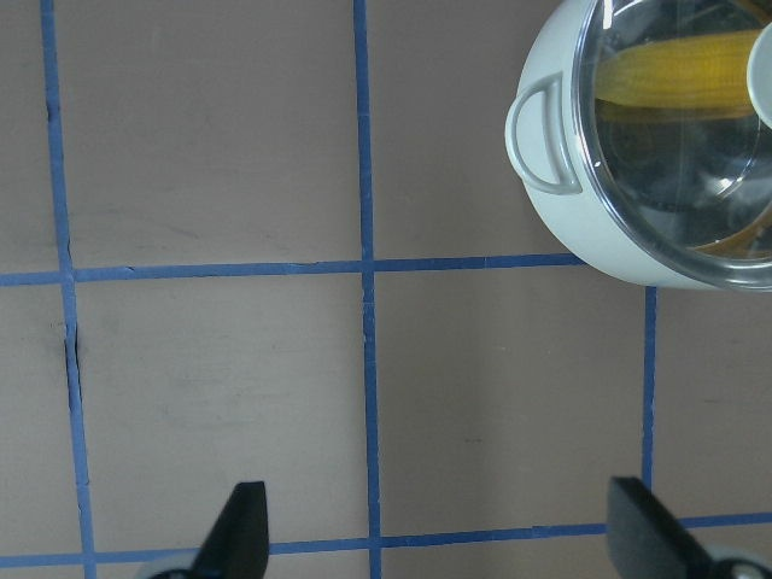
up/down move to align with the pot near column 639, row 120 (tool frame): 0.156 m up
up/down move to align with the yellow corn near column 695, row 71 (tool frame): 0.180 m up
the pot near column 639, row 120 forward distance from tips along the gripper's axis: 0.265 m
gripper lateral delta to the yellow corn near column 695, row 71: 0.190 m to the right
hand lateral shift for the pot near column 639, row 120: 0.171 m to the right
